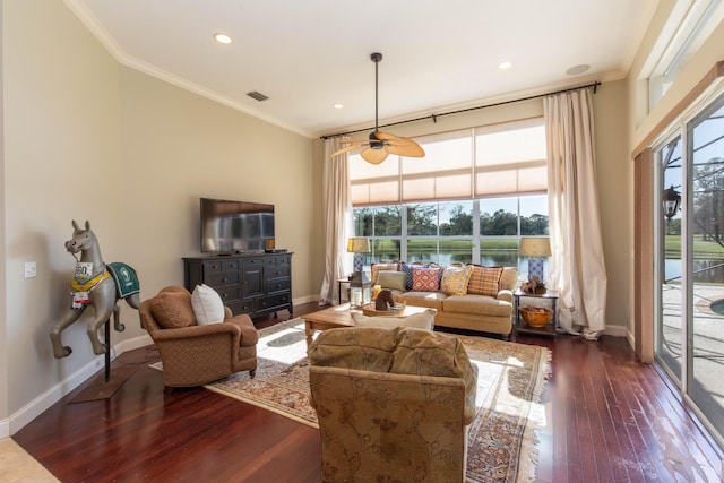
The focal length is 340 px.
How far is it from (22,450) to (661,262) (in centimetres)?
531

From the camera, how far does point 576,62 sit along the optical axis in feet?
13.1

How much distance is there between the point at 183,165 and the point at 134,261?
1384 mm

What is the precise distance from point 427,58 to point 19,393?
15.5 ft

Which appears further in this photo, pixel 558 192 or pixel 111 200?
pixel 558 192

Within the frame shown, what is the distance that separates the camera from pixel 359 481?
1675 millimetres

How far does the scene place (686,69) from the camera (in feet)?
7.68

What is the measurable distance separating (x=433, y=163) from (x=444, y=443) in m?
4.70

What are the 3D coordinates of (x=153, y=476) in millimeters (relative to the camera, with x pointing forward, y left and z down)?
(1878, 1162, 1310)

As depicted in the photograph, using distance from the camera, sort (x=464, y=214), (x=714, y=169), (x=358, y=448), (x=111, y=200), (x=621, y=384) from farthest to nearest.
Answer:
1. (x=464, y=214)
2. (x=111, y=200)
3. (x=621, y=384)
4. (x=714, y=169)
5. (x=358, y=448)

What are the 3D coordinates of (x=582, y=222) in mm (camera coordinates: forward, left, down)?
(4344, -2833, -248)

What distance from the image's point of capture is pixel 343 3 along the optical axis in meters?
2.95

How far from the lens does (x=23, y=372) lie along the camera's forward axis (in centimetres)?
245

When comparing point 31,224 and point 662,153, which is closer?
point 31,224

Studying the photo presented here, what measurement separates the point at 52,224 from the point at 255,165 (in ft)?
9.98

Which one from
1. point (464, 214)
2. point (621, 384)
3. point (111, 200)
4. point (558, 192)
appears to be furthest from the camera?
point (464, 214)

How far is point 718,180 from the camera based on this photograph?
7.19ft

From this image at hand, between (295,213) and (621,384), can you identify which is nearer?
(621,384)

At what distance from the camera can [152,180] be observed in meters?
4.13

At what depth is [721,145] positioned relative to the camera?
2160 millimetres

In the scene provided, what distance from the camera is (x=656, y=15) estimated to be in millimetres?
2947

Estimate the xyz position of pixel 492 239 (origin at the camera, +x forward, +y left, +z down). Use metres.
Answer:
(5.22, -2.02, -0.03)

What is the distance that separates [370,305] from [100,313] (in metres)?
2.41
